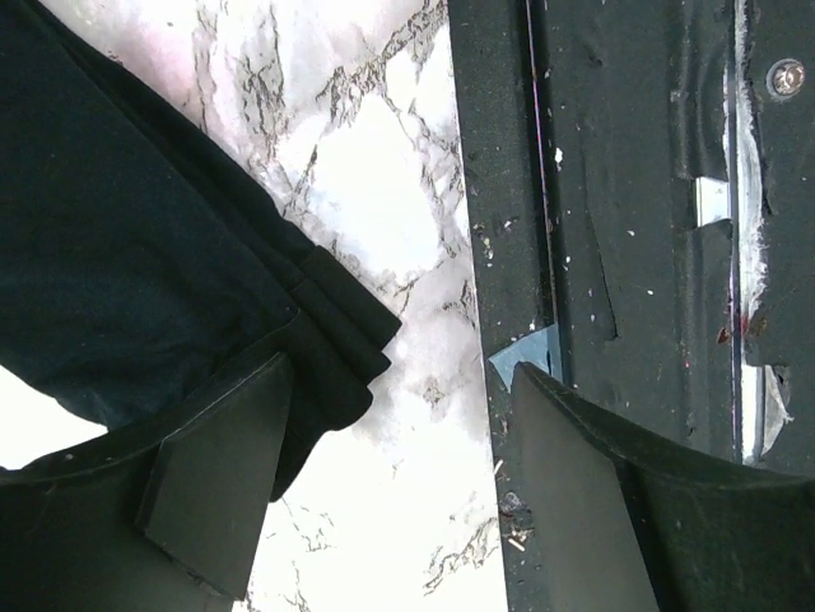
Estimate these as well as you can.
Where's the black cloth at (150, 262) relative to the claw, left or right? Tell me briefly.
The black cloth is positioned to the gripper's left.
Determine the axial distance between the fingertips and the black cloth. Answer in a sentence.
The axial distance from the jaws to the black cloth is 1.0 in.
